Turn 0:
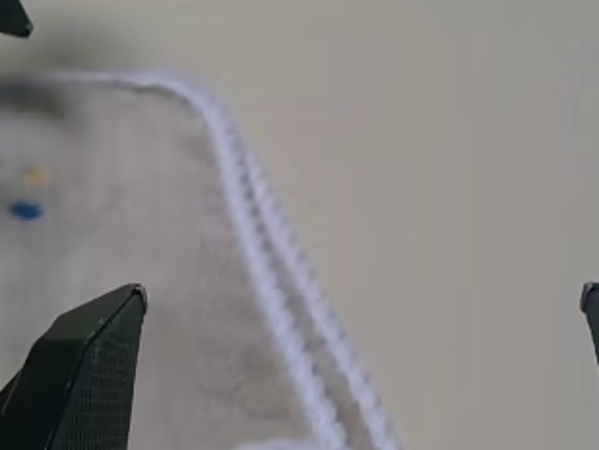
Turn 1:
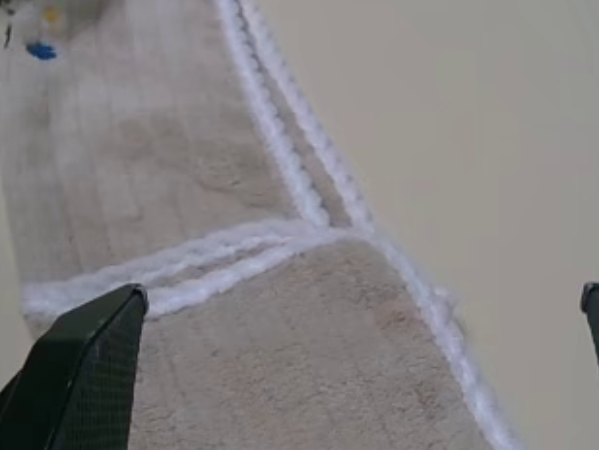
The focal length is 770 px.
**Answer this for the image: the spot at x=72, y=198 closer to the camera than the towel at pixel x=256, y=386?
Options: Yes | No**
No

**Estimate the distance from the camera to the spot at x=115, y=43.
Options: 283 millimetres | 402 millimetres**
283 millimetres

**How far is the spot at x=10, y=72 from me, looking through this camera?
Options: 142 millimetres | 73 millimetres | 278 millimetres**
278 millimetres

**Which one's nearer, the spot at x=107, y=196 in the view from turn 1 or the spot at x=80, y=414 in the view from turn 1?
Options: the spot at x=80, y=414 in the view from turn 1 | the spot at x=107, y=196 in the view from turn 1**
the spot at x=80, y=414 in the view from turn 1

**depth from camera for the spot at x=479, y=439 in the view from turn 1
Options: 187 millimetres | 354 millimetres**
187 millimetres

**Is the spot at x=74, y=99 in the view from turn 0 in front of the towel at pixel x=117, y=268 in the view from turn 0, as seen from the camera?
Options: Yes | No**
No

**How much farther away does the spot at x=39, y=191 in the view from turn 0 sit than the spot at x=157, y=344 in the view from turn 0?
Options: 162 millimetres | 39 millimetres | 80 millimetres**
39 millimetres

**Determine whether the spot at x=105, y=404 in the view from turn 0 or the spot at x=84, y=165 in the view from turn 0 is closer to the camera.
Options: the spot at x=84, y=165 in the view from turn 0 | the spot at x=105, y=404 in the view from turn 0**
the spot at x=105, y=404 in the view from turn 0

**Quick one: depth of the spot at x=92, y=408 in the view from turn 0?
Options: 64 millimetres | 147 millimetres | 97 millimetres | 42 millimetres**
97 millimetres

